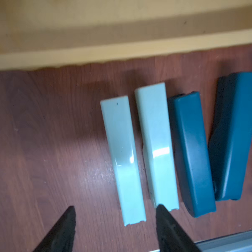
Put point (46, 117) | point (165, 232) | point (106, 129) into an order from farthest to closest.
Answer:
point (46, 117)
point (106, 129)
point (165, 232)

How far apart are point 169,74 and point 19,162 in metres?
0.204

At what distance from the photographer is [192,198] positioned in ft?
0.538

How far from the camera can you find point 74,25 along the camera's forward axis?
148mm

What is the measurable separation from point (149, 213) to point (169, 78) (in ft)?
0.551

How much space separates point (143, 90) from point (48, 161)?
0.136 metres

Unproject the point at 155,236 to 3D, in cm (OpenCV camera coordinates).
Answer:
(4.0, 14.6, 20.1)

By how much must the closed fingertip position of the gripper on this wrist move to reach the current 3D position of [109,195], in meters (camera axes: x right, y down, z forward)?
(-0.017, 0.034, 0.089)

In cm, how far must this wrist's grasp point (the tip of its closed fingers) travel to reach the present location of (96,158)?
8.7

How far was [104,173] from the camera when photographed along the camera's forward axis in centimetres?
17.8

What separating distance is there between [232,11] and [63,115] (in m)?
0.222

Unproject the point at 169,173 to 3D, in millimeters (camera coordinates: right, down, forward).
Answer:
(45, 47, 153)

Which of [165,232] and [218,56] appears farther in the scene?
[218,56]

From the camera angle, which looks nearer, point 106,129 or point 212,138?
point 106,129

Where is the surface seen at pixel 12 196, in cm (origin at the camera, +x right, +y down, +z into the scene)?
(-14.1, 8.2, 16.6)

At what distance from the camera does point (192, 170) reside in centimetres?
15.7

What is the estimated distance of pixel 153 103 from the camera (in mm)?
138

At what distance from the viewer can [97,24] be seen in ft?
0.494

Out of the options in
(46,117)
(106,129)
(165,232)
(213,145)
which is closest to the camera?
(165,232)

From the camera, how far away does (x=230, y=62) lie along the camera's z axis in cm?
17.8

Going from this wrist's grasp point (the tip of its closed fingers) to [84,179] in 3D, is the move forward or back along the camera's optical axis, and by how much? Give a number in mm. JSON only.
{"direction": "forward", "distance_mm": 81}

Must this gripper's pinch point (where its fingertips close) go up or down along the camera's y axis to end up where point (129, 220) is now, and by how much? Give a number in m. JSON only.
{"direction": "down", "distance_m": 0.048}

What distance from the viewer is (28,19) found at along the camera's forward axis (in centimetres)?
14.1

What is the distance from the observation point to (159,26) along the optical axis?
0.523 feet

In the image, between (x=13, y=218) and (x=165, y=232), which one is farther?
(x=13, y=218)

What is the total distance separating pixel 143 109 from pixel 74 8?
0.401 feet

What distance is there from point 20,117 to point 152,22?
0.585 ft
